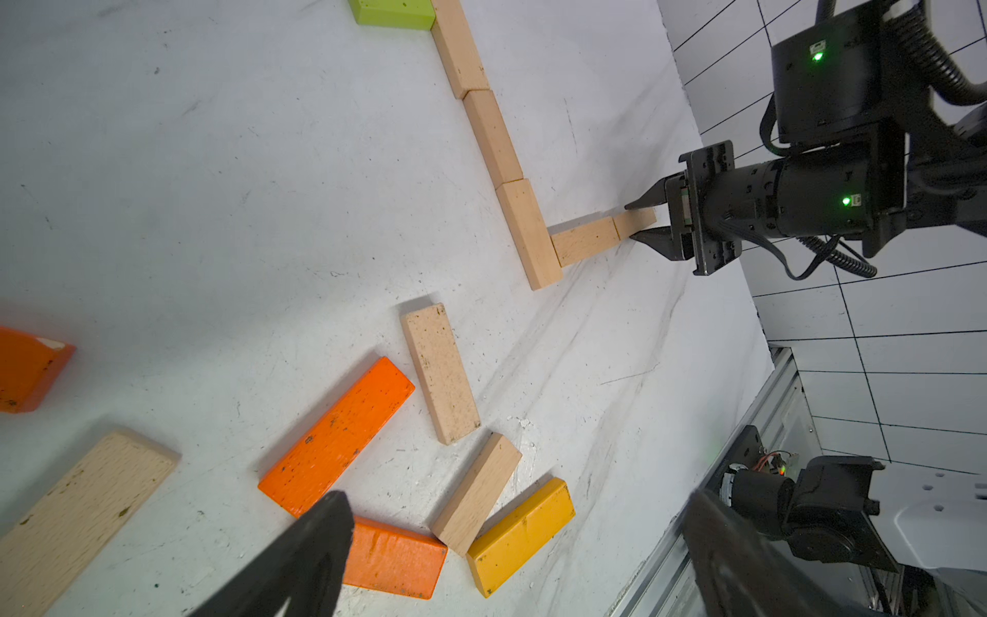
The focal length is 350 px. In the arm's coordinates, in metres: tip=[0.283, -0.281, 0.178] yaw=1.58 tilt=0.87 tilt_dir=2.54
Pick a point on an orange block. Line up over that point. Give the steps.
Orange block: pixel (327, 448)
Where the gripper would land: (375, 440)
Error right in the picture: about -0.027 m
Error up in the picture: about -0.002 m
Picture right, in the arm's axes = (cos(yaw), sin(yaw)) = (cos(1.58), sin(1.58)) = (-0.009, 1.000)
Picture up, in the arm's axes = (-sin(yaw), cos(yaw)) = (-1.000, -0.009)
Move = error right * picture right + error up * picture up = -0.027 * (-0.009, 1.000) + (-0.002) * (-1.000, -0.009) = (0.002, -0.027) m
Target = tip + move = (0.283, -0.281) + (0.002, -0.027) = (0.285, -0.308) m
Distance to move = sqrt(0.002^2 + (-0.027)^2) = 0.027 m
Lined up to begin with (within 0.02 m)? 0.027 >= 0.02, so no
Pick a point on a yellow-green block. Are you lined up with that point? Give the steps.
Yellow-green block: pixel (509, 545)
Where the gripper would land: (375, 440)
Error right in the picture: about 0.097 m
Error up in the picture: about -0.075 m
Picture right, in the arm's axes = (cos(yaw), sin(yaw)) = (cos(1.58), sin(1.58)) = (-0.009, 1.000)
Picture up, in the arm's axes = (-sin(yaw), cos(yaw)) = (-1.000, -0.009)
Move = error right * picture right + error up * picture up = 0.097 * (-0.009, 1.000) + (-0.075) * (-1.000, -0.009) = (0.074, 0.098) m
Target = tip + move = (0.283, -0.281) + (0.074, 0.098) = (0.357, -0.183) m
Distance to move = sqrt(0.074^2 + 0.098^2) = 0.123 m
Lined up (within 0.02 m)? 0.123 >= 0.02, so no
